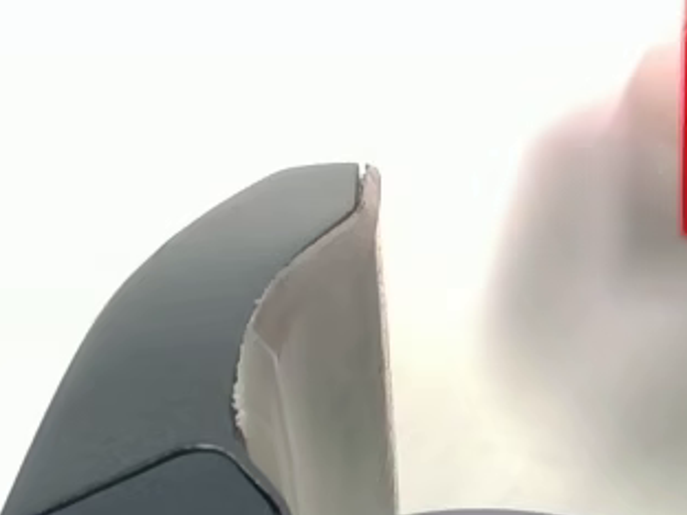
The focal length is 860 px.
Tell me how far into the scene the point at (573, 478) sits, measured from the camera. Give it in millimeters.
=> Around 235 mm.
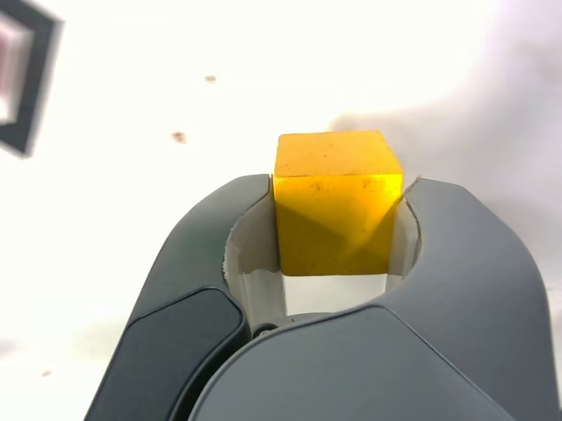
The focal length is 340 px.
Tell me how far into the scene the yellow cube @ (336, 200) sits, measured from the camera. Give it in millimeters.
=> Around 101 mm.
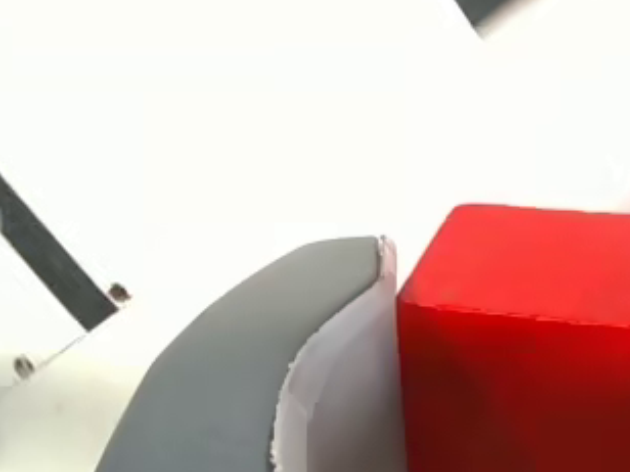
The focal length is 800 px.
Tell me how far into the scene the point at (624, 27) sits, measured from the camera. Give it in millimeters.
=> Around 220 mm.
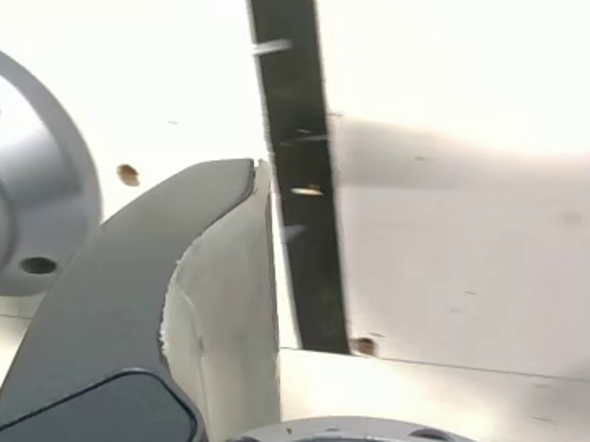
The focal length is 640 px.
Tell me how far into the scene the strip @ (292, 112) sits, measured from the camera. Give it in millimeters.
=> Around 194 mm.
